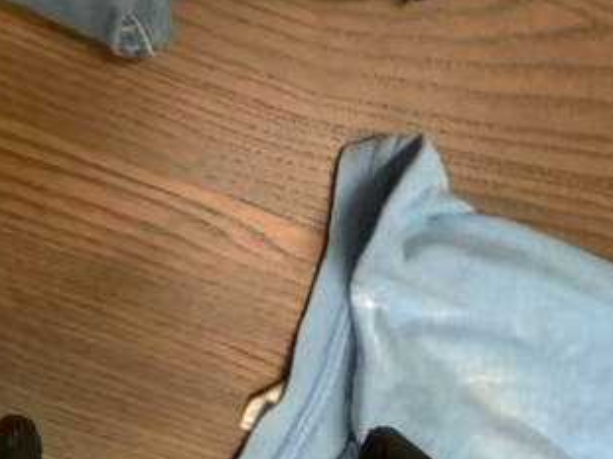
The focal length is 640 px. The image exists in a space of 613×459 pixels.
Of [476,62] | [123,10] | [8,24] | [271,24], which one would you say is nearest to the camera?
[123,10]

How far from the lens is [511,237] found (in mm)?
259

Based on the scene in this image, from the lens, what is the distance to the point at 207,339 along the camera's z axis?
253 millimetres

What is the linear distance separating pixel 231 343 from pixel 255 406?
28 mm

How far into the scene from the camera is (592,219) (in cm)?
29.3

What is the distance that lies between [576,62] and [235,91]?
5.72 inches

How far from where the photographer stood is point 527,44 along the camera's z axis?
11.05 inches

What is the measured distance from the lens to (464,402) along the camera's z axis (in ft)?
0.86

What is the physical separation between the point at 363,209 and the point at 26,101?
0.14 m

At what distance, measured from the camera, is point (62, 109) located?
0.23m

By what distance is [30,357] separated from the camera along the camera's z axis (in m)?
0.23

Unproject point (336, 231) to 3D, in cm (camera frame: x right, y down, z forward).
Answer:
(1.1, 0.1, 26.1)

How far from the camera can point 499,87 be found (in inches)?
10.97

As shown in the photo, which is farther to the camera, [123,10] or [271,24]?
[271,24]

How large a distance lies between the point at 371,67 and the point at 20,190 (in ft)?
0.48

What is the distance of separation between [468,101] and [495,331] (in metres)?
0.09

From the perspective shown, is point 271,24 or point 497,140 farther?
point 497,140

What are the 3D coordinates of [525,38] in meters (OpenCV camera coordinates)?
(0.089, -0.079, 0.280)

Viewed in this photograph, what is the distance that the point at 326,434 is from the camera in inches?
10.40

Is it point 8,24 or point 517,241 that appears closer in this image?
point 8,24

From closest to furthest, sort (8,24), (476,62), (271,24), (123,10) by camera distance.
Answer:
(123,10) < (8,24) < (271,24) < (476,62)

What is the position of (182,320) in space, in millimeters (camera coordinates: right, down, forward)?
(-49, 36, 249)

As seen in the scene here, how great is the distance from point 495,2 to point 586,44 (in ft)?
0.14
